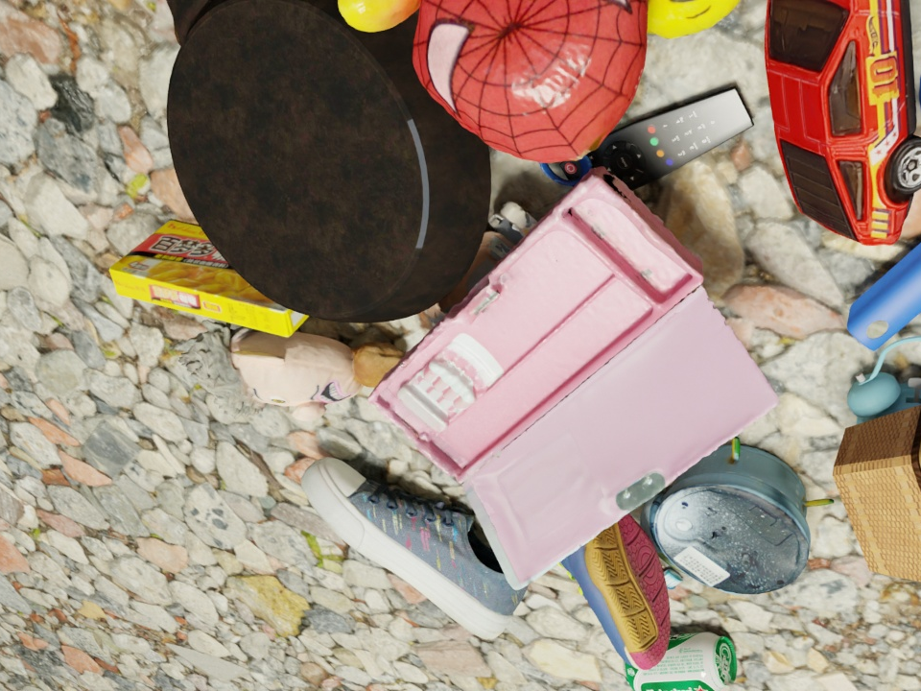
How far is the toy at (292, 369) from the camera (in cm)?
70.8
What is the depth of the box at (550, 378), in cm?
55.2
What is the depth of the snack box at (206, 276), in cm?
67.6
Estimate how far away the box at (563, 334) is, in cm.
60.6
